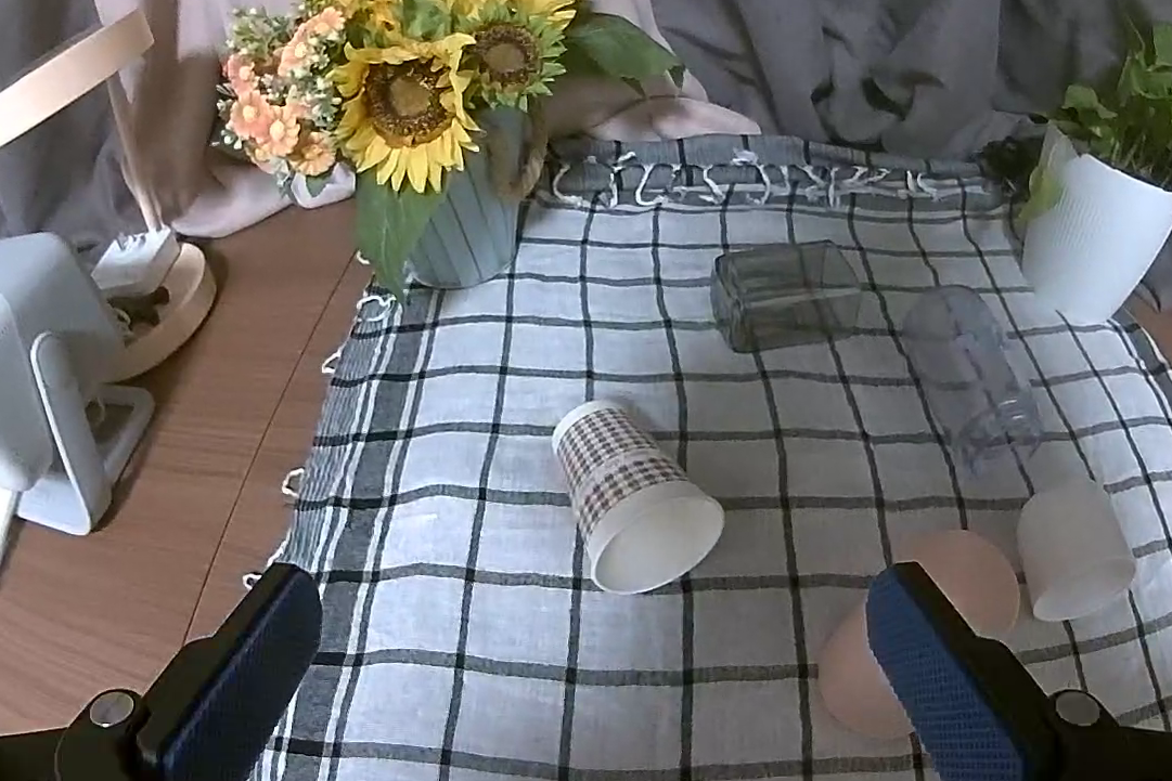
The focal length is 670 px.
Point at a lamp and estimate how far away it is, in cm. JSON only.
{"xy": [189, 304], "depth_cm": 51.0}
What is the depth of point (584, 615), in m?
0.34
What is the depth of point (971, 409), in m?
0.36
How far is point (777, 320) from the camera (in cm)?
44.0
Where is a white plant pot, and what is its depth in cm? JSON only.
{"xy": [1093, 234], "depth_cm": 40.8}
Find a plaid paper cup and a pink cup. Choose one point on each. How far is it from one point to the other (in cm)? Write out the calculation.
Plaid paper cup: at (635, 498), depth ≈ 31.0 cm
Pink cup: at (977, 574), depth ≈ 22.2 cm
Difference across the image ≈ 13.2 cm
Depth difference = 31.0 - 22.2 = 8.8 cm
Straight-line distance = √(difference across the image² + depth difference²) = √(13.2² + 8.8²) = 15.9 cm
